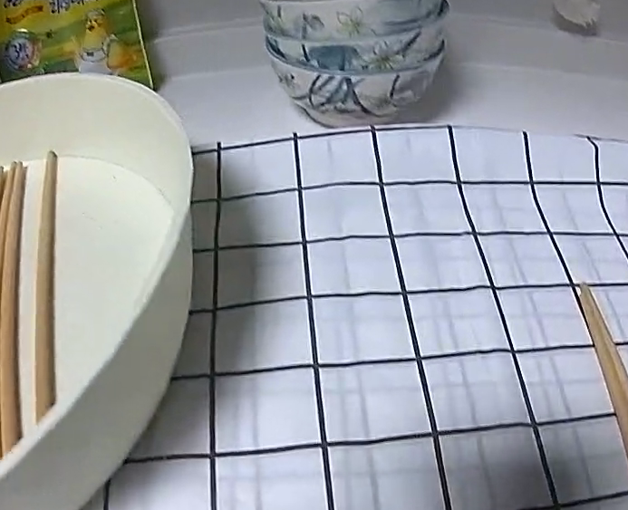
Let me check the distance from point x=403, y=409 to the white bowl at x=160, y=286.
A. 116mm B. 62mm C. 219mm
A
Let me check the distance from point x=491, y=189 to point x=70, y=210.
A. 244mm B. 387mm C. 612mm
A
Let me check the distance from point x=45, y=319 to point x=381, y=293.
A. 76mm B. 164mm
B
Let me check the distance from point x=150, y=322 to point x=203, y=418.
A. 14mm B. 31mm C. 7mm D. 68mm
D
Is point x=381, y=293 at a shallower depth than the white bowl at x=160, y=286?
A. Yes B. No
B
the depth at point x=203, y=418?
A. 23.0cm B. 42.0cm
A
